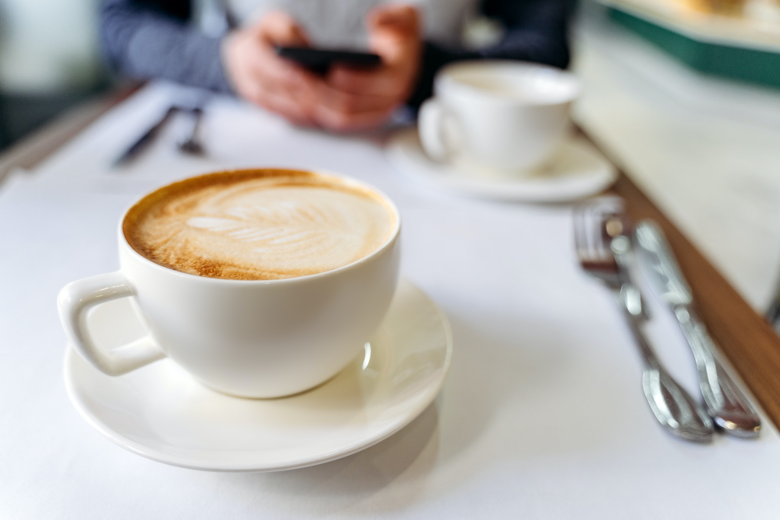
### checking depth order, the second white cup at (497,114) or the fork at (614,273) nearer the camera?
The fork.

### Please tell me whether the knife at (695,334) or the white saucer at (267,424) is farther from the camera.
The knife.

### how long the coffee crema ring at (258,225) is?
4.4 inches.

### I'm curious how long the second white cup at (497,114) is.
4.3 inches.

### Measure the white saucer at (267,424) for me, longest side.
5.2 inches.

